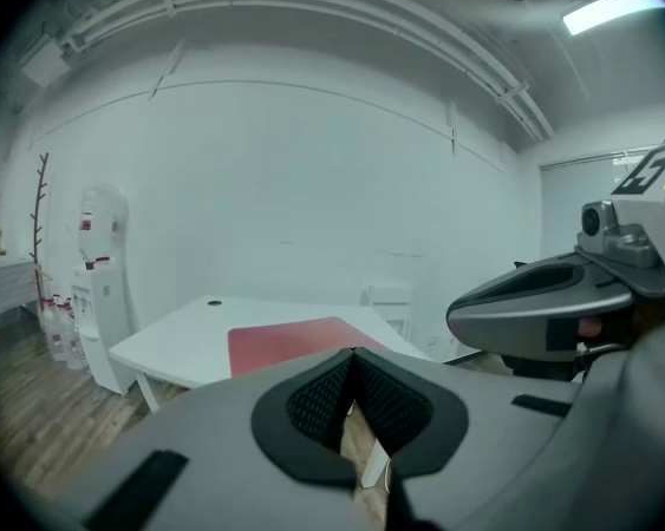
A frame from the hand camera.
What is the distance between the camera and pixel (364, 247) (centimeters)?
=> 108.0
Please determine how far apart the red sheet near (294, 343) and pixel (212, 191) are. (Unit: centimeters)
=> 92.6
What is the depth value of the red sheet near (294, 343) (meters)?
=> 0.495
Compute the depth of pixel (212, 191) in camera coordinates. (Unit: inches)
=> 33.8
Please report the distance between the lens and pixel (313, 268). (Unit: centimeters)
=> 103.6
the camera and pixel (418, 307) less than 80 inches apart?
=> yes
